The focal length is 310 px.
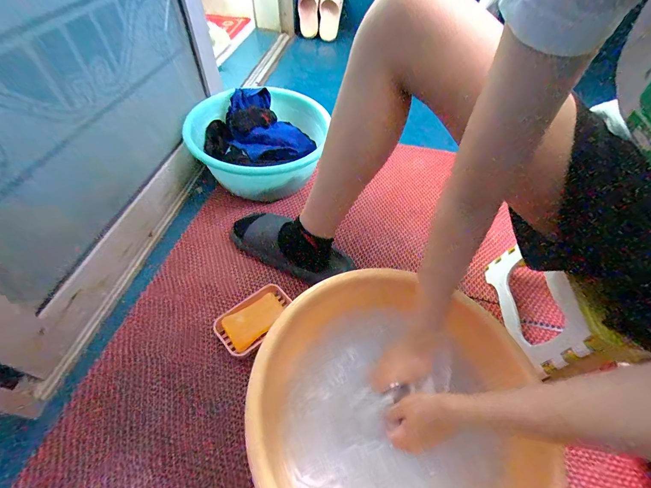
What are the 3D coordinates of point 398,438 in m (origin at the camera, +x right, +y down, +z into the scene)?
(0.094, 0.250, 0.395)

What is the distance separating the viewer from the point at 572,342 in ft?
1.352

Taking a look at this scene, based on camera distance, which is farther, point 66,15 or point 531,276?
point 531,276

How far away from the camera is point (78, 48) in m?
0.411

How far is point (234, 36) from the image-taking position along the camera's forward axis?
112.7cm

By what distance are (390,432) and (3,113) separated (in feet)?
2.109

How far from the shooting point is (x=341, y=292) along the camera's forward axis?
1.517 feet

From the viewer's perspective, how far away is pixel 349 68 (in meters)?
0.424

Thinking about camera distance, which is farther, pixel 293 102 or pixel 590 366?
pixel 293 102

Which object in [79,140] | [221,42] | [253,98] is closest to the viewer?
[79,140]

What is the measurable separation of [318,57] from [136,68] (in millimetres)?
872

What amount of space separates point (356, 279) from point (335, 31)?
4.061ft

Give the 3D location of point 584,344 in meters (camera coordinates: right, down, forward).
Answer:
(0.336, 0.131, 0.399)

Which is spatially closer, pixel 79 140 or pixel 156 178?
pixel 79 140

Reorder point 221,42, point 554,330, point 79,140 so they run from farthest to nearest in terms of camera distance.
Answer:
point 221,42
point 554,330
point 79,140

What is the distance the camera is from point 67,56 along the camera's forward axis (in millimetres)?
405

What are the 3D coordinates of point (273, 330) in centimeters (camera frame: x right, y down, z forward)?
(-7.2, 12.1, 42.9)

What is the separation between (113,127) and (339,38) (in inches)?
43.65

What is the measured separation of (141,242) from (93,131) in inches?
7.90

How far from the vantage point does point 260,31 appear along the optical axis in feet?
3.996

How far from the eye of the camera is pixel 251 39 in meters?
1.197

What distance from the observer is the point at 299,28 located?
1.220 metres

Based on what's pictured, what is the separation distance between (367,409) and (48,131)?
1.957 ft
